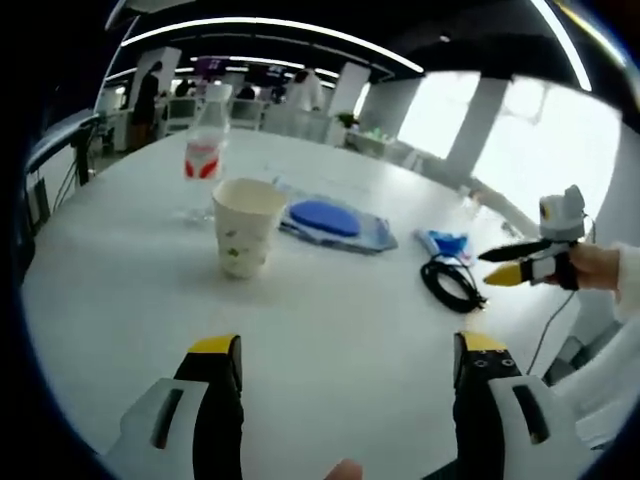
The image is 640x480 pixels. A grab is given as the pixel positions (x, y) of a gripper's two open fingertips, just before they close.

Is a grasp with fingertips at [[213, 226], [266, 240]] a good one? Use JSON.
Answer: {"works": false, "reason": "too_narrow"}

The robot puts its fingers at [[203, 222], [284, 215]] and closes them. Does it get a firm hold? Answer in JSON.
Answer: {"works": true}

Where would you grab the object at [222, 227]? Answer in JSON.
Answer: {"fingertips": [[202, 219], [291, 225]]}

